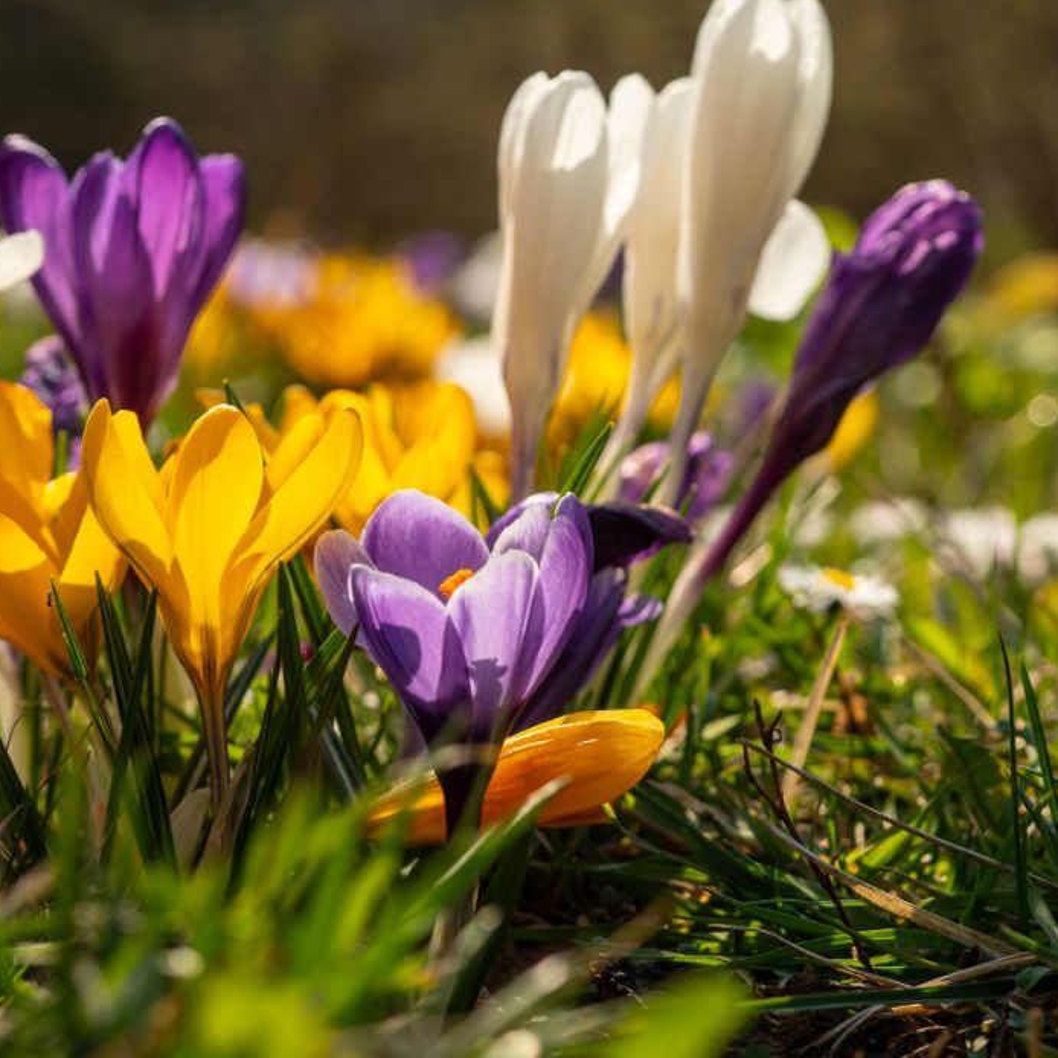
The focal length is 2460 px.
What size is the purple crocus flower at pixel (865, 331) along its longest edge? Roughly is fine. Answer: ~7 cm
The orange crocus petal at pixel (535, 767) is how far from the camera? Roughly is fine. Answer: ~33 cm
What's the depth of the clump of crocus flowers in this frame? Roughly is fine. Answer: ~38 cm
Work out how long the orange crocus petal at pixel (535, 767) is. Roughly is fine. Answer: ~4 cm
